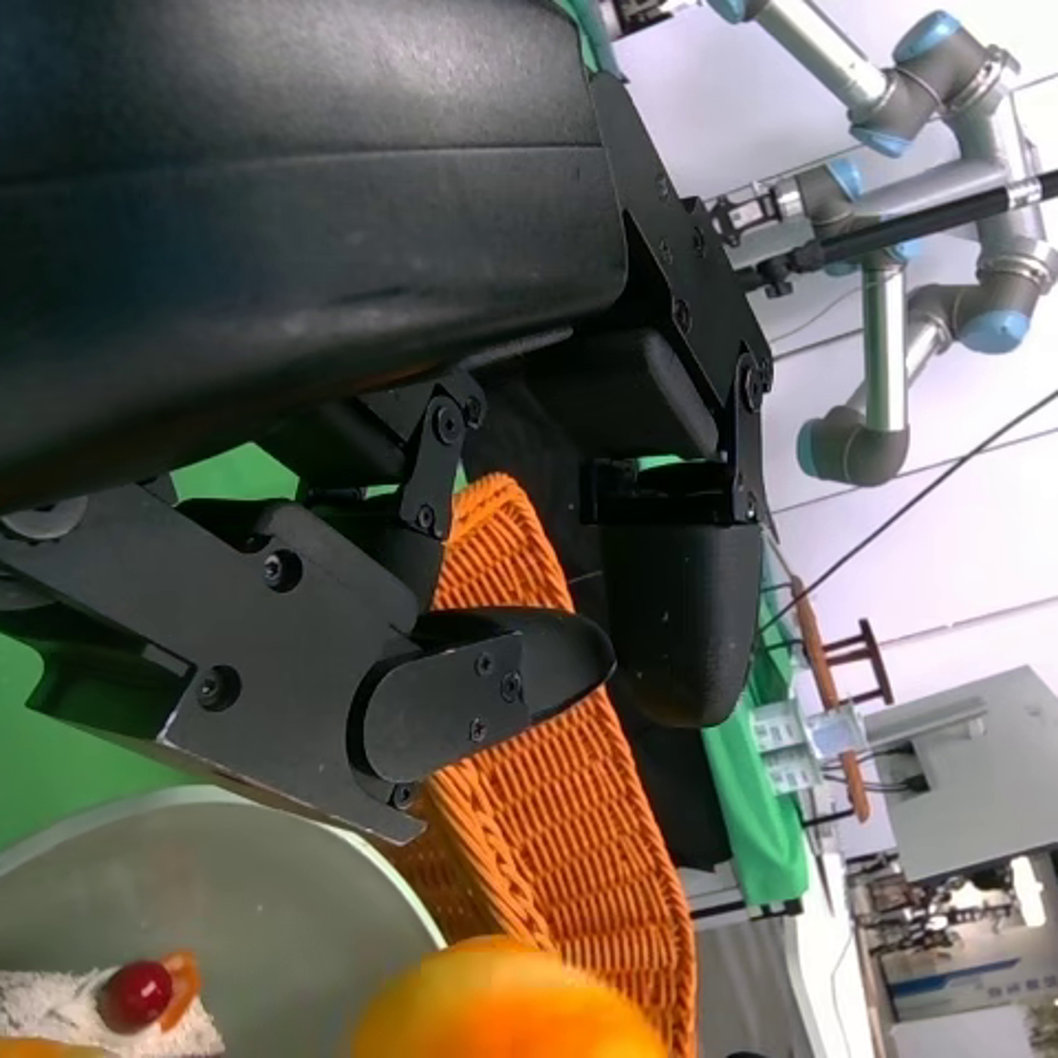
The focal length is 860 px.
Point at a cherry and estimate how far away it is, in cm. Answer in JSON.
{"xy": [135, 997], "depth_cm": 19.0}
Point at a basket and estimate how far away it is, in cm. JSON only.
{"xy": [541, 849], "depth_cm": 46.0}
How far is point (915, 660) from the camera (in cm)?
217.0
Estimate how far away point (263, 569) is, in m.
0.087
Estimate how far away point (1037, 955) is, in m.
5.292
